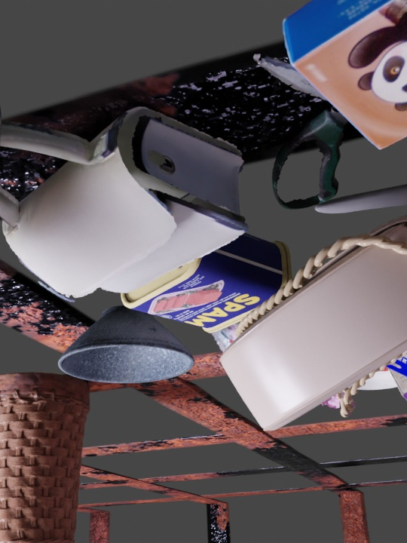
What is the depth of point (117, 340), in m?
0.682
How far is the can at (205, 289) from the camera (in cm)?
57.0
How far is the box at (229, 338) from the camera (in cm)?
76.3
